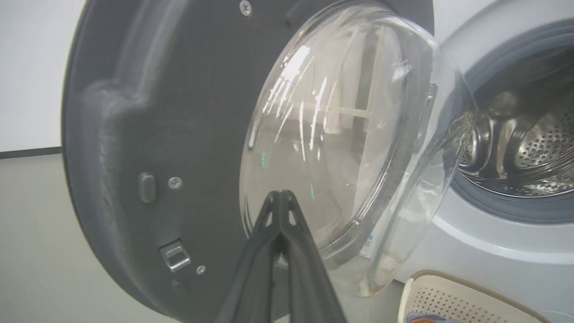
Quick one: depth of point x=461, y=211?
17.0 inches
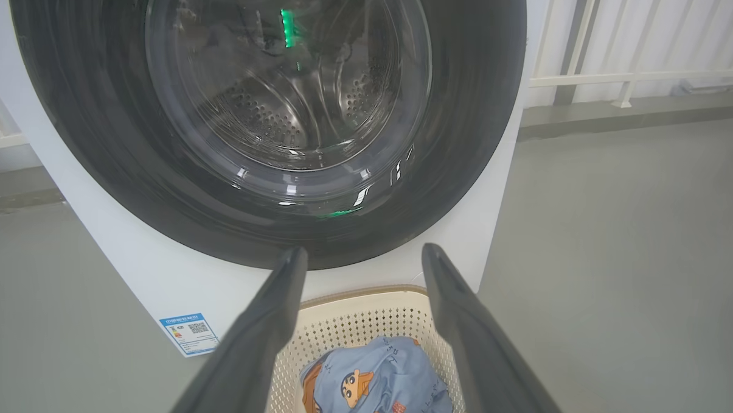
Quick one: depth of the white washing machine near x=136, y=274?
16.0 inches
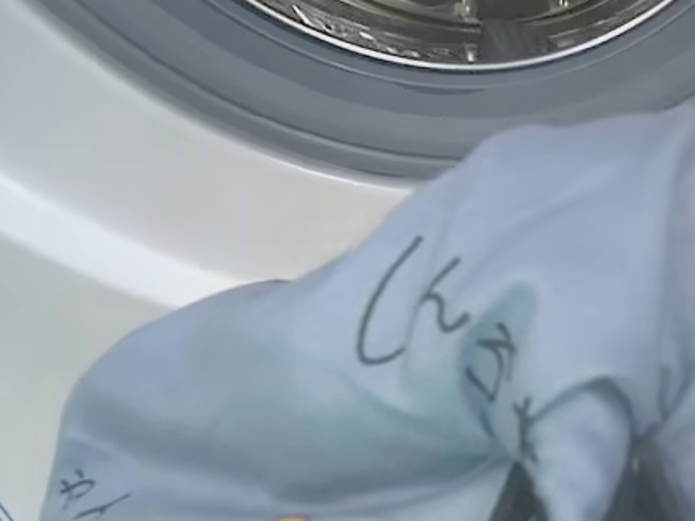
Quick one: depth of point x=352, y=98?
11.9 inches
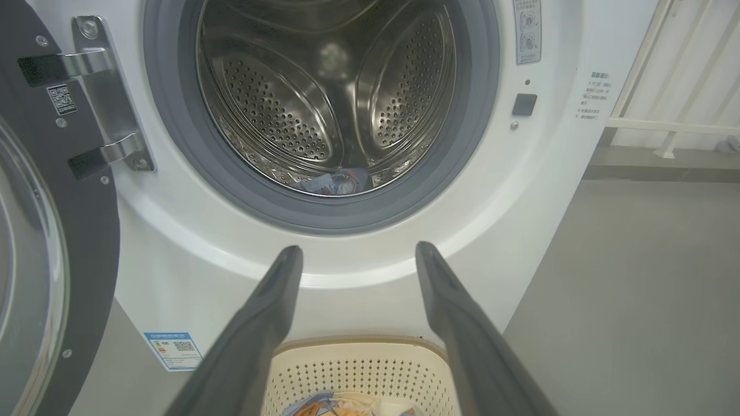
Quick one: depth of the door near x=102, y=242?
9.2 inches
